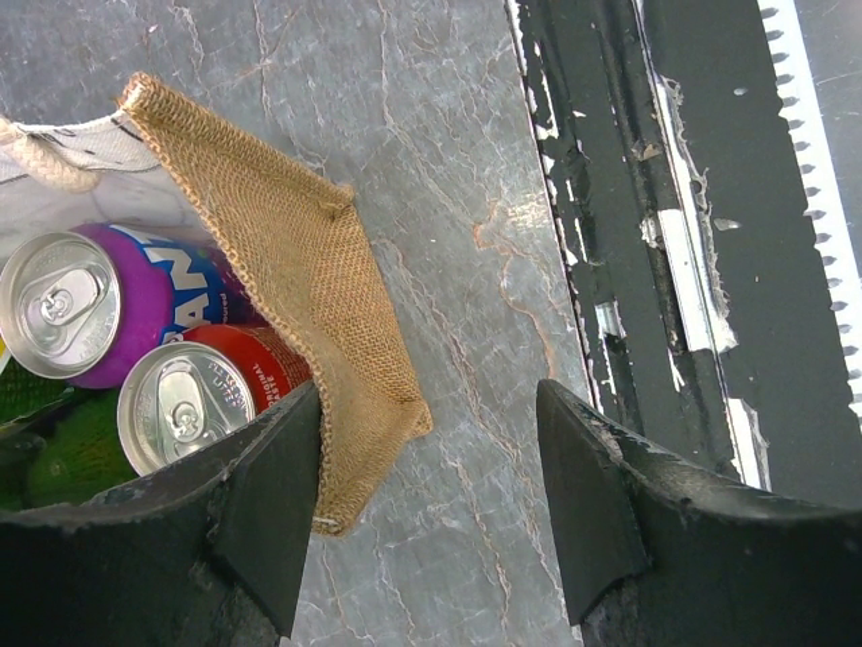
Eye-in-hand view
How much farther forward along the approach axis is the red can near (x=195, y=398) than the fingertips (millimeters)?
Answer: 14 millimeters
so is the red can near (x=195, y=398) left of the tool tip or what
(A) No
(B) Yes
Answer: B
